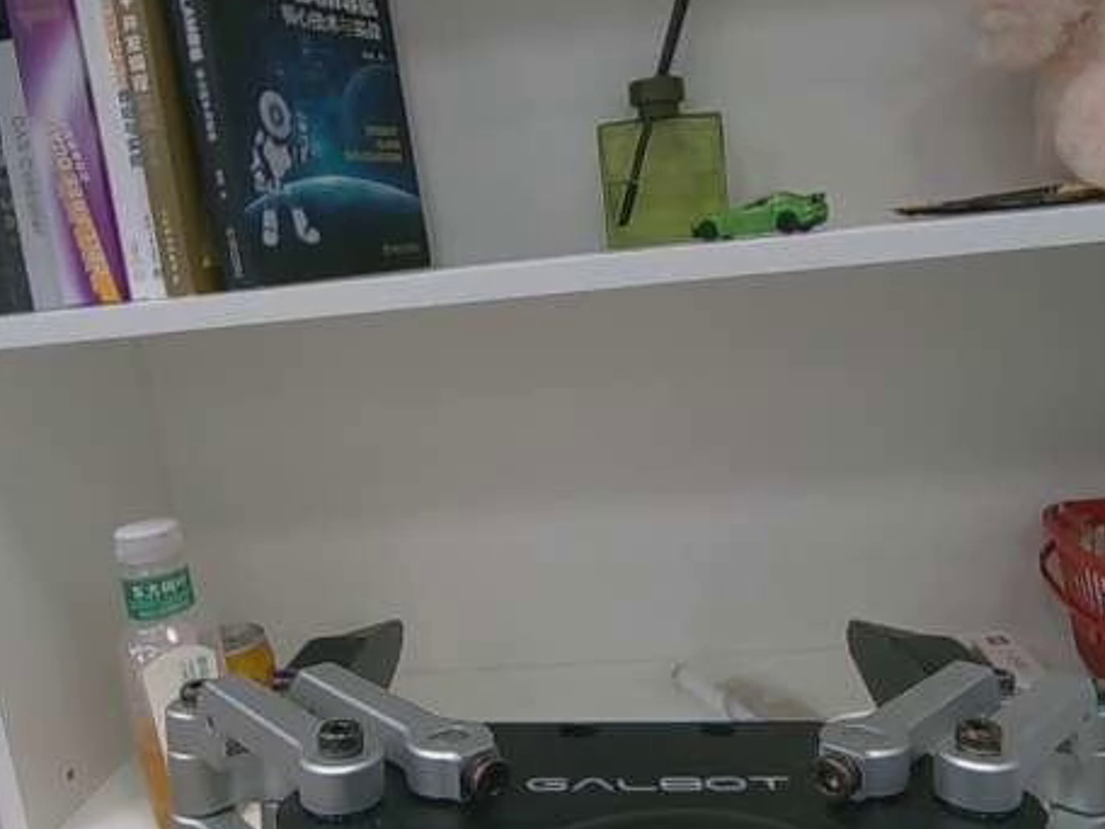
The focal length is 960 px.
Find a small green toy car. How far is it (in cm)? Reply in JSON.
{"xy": [781, 212], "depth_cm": 52.1}
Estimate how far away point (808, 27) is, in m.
0.683
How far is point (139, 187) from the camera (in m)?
0.564
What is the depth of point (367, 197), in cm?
66.3
